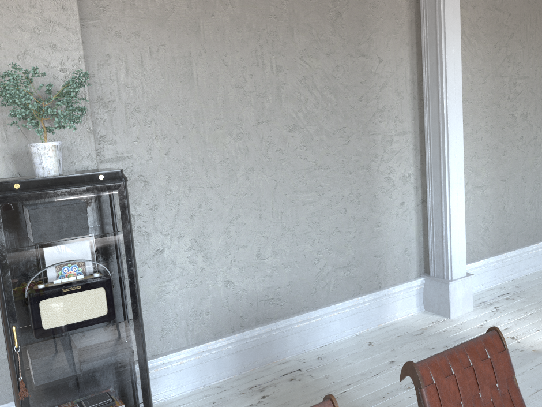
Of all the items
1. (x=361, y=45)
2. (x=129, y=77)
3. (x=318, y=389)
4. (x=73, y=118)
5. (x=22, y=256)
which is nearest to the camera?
(x=22, y=256)

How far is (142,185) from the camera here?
301 cm

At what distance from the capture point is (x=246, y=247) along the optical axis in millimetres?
3390

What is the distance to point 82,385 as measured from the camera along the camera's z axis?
91.2 inches

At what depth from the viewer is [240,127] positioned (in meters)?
3.30

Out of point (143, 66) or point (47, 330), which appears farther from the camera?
point (143, 66)

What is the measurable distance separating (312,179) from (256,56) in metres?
0.93

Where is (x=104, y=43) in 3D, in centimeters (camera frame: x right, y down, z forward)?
(-92, -88, 283)

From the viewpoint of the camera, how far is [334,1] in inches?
141

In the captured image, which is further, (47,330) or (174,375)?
(174,375)

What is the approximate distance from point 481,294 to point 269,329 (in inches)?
85.3

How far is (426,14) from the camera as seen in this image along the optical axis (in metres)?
3.87

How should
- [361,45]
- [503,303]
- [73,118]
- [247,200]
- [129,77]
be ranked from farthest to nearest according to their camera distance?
[503,303] > [361,45] > [247,200] > [129,77] > [73,118]

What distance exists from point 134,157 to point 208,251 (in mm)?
749

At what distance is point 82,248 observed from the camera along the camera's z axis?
227cm

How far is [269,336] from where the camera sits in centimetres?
351

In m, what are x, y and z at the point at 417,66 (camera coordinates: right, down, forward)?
(1.17, -1.09, 4.04)

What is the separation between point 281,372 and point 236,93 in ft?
6.07

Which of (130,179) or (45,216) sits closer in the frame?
(45,216)

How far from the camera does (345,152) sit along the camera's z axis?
375 centimetres

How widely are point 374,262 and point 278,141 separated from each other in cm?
128

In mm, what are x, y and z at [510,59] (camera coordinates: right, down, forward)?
(2198, -1317, 4627)

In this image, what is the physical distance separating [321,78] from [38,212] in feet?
7.05
